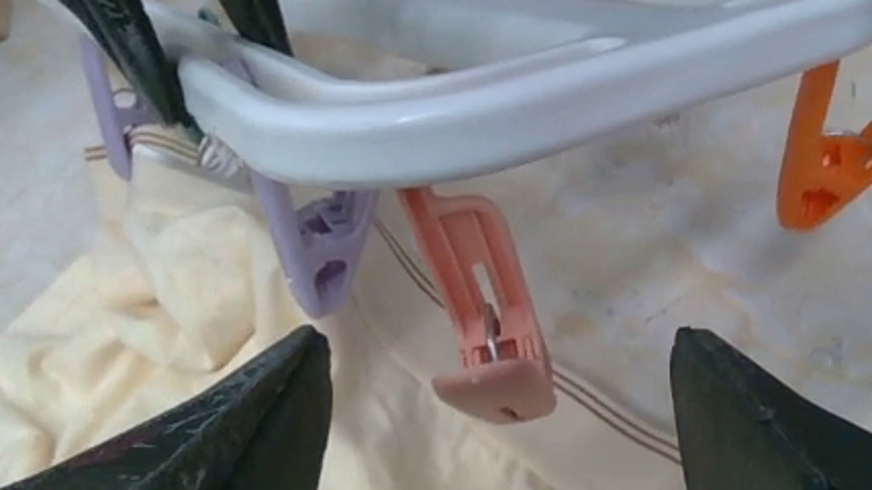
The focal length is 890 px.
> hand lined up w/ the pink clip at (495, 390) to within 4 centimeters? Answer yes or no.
Yes.
